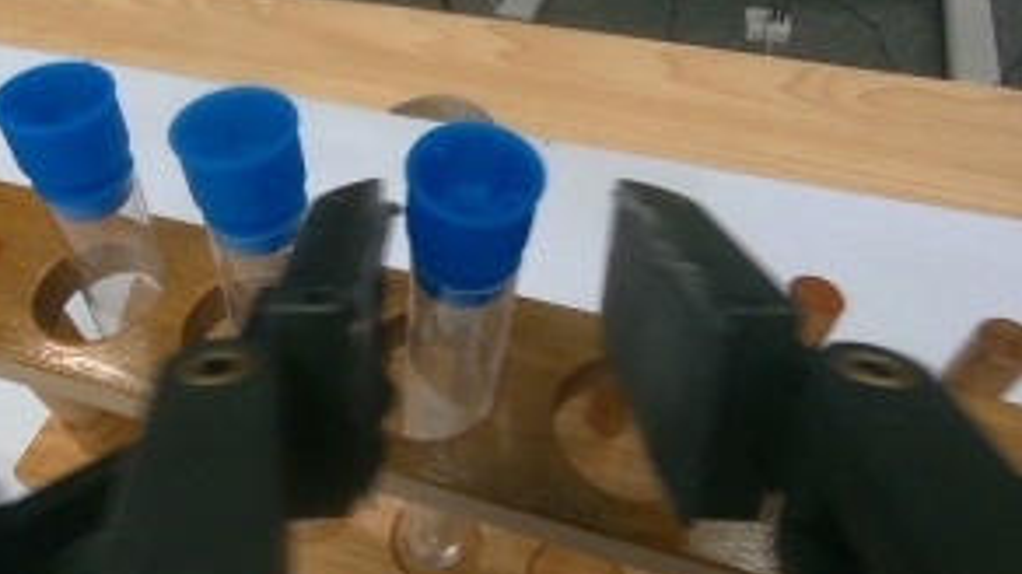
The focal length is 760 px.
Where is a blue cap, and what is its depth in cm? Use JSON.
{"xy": [236, 131], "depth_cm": 9.8}
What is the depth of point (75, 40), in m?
0.376
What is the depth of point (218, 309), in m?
0.130
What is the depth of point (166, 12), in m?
0.387
